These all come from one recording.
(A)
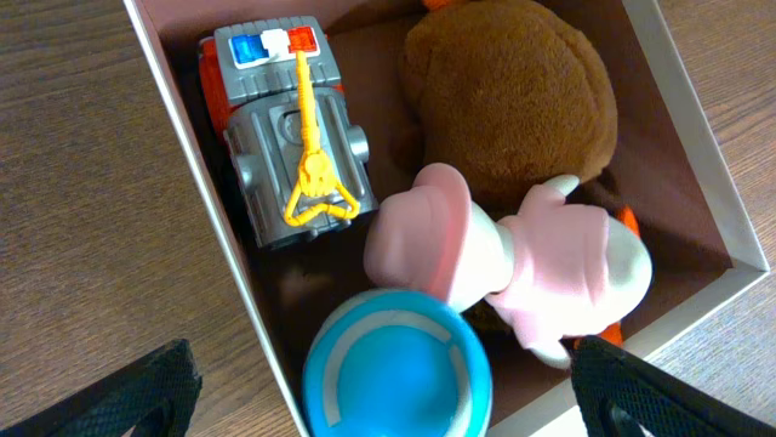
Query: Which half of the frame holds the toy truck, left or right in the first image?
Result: Left
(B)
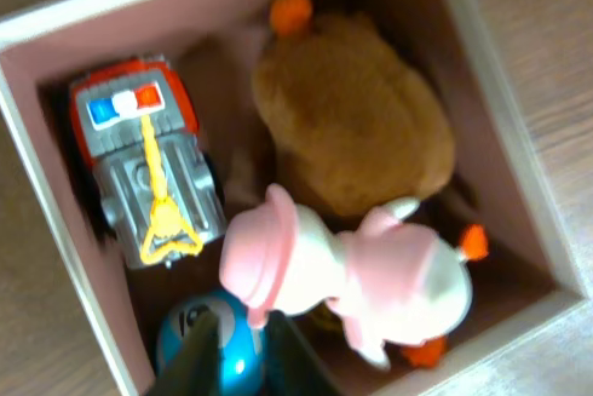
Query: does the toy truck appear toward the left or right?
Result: Left
